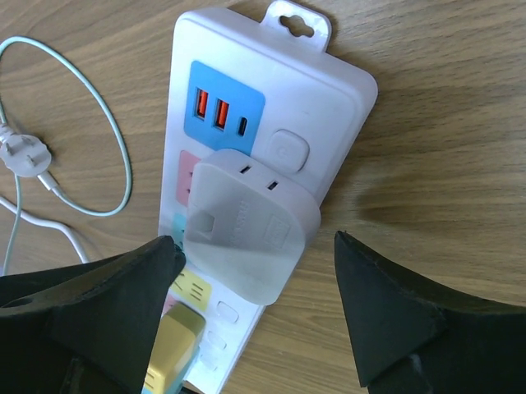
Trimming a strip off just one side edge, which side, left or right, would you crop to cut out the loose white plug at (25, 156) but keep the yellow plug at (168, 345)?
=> left
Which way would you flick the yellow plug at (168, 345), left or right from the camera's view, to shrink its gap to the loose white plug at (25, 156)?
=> left
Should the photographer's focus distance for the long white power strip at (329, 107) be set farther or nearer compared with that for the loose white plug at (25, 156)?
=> nearer
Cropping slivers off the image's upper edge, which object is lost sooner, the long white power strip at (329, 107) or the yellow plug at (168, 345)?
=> the long white power strip
